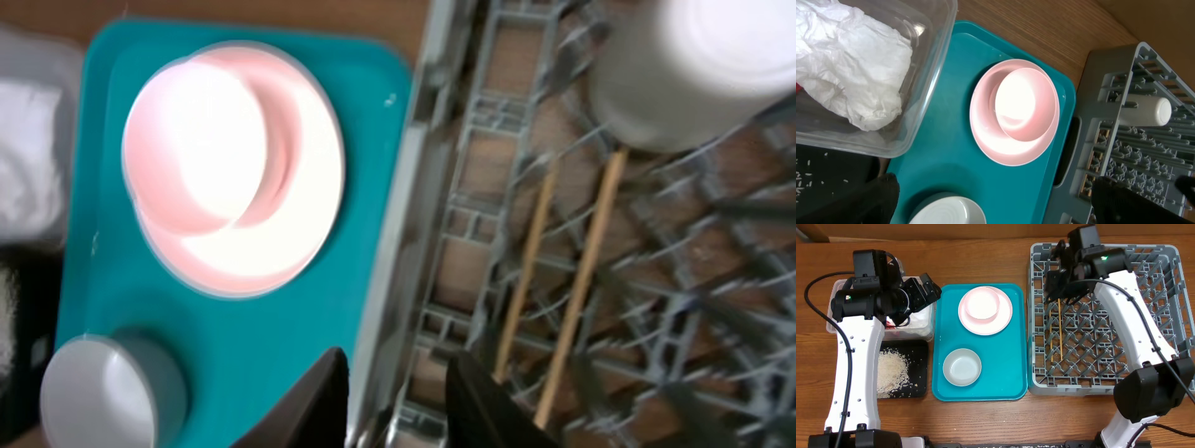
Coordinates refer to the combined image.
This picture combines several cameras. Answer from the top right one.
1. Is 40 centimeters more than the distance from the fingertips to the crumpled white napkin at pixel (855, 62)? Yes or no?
yes
